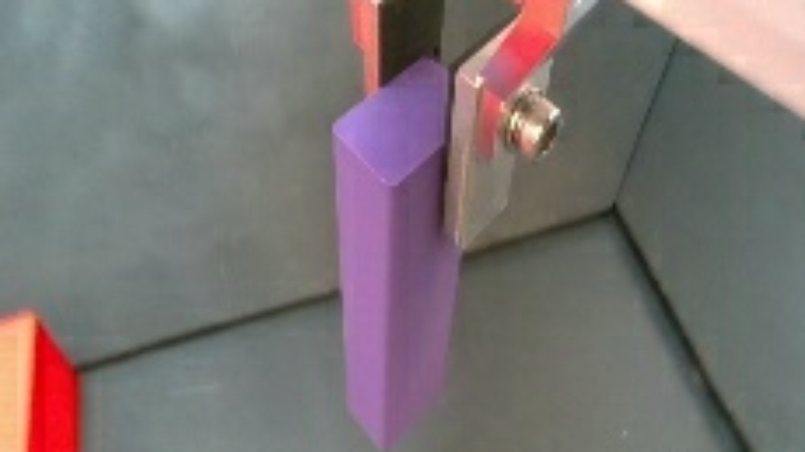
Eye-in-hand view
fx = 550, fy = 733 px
1. What's the physical length of the purple post?
1: 2.3 centimetres
2: 5.0 centimetres
3: 11.0 centimetres
3
2. is the purple post thinner than 5.7 centimetres across
1: No
2: Yes
2
3. Tell me the distance between the camera and the purple post.
1: 9.2 centimetres
2: 14.8 centimetres
3: 23.7 centimetres
2
